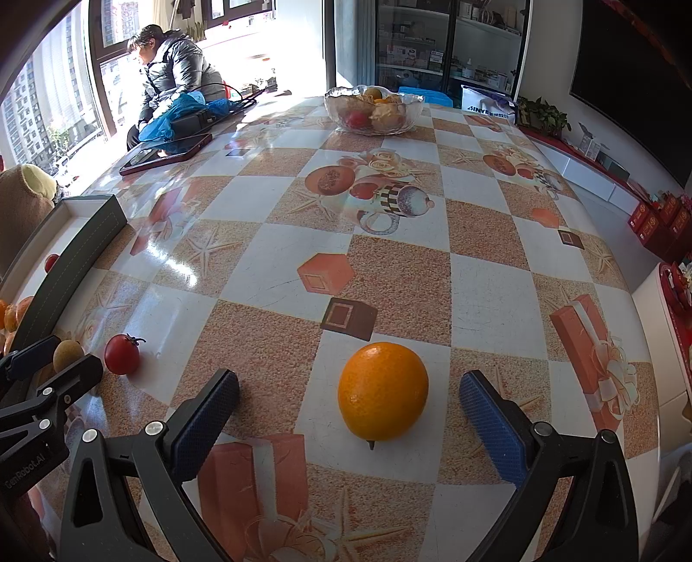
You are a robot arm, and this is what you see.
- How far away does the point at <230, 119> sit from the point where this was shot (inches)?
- The depth is 14 in.
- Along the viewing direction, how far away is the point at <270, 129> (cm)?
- Somewhere near 30 cm.
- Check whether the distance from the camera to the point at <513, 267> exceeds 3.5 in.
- yes
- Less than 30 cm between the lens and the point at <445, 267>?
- yes
